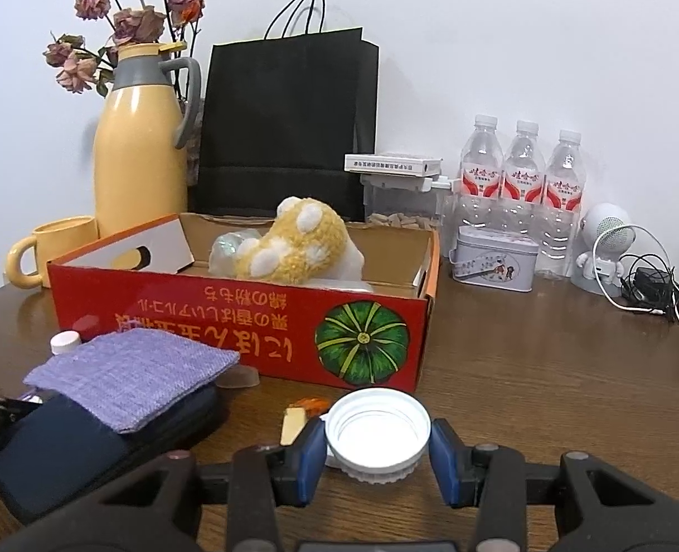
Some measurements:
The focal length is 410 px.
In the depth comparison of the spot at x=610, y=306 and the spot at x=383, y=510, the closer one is the spot at x=383, y=510.
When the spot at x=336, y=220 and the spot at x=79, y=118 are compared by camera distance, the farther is the spot at x=79, y=118.
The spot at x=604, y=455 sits 19.7 cm from the camera.
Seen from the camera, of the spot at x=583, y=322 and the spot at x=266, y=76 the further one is the spot at x=266, y=76.
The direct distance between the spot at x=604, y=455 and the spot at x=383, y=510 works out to 14.4 cm.
